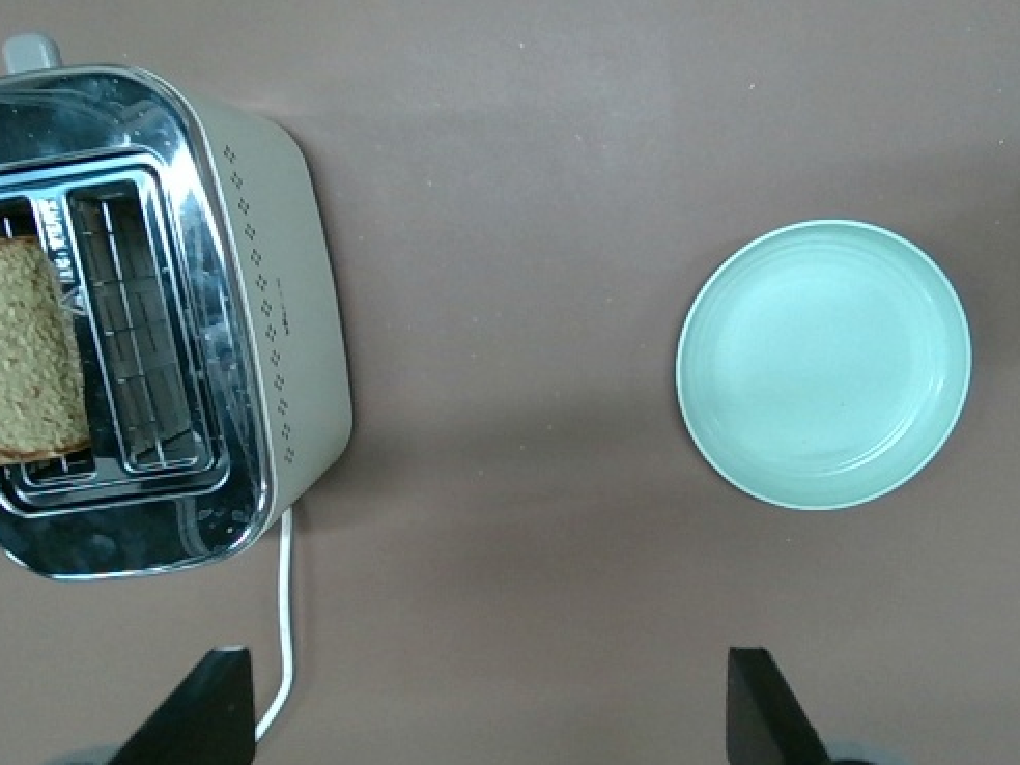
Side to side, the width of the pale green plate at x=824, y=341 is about 0.20m.
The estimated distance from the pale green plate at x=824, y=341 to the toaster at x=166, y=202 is 0.42m.
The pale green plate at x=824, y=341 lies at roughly 0.56m from the camera.
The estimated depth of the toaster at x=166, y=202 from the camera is 0.37m.
